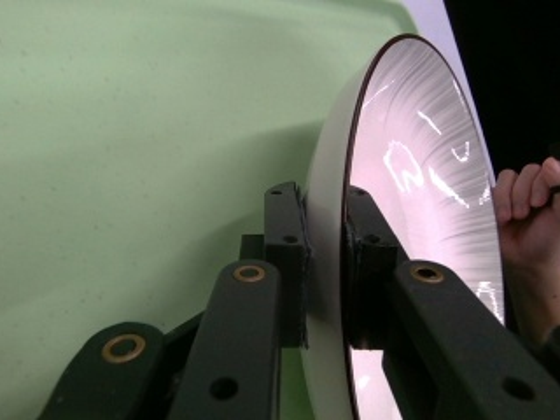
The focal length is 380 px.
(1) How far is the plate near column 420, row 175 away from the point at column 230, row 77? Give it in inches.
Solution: 4.3 inches.
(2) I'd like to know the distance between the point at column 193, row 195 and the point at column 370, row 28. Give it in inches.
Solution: 7.8 inches.
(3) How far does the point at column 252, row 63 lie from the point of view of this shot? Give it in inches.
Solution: 6.0 inches.
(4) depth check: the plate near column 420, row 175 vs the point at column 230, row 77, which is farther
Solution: The plate near column 420, row 175.
